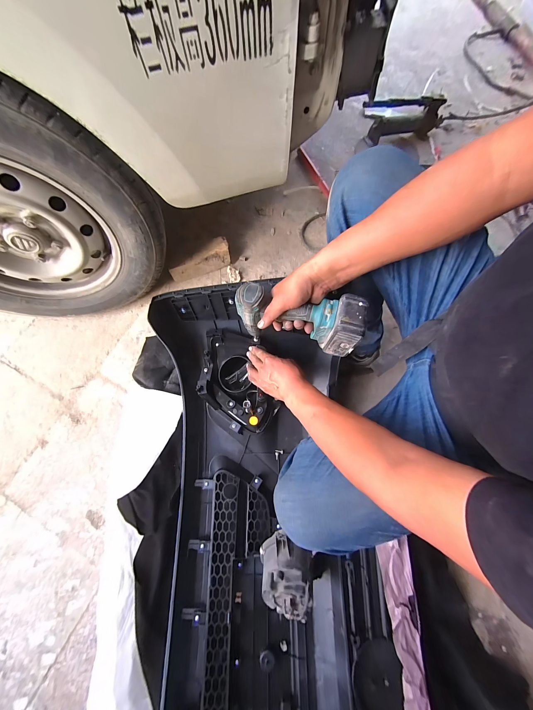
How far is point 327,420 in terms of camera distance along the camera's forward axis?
14.81 inches

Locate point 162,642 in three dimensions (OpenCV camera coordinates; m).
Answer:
(-0.240, 0.664, 0.544)

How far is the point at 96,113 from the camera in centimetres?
37.0

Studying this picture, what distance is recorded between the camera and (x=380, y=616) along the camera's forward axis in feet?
1.751

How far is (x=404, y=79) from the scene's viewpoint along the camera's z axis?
117.5cm

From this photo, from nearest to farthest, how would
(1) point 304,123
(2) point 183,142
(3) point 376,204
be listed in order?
(3) point 376,204, (2) point 183,142, (1) point 304,123

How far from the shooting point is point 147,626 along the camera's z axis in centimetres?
55.3

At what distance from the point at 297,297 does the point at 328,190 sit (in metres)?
0.810

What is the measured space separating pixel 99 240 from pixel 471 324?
804mm

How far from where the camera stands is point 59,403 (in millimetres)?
759

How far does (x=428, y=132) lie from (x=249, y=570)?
1.783 m

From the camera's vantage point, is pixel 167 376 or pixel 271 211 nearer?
pixel 167 376

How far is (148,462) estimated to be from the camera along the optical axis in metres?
0.599

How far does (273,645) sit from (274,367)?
66.9 cm

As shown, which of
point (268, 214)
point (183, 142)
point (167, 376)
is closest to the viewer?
point (183, 142)

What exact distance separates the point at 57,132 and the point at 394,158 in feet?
1.872

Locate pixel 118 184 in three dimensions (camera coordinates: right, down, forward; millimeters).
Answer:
(-312, -360, 496)

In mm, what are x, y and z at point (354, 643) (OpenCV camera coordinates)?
(192, 629, 514)

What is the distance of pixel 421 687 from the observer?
0.488m

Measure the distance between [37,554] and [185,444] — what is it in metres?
0.480

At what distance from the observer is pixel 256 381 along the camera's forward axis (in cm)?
56.0

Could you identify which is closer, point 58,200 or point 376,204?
point 376,204

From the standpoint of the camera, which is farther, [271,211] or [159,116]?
[271,211]
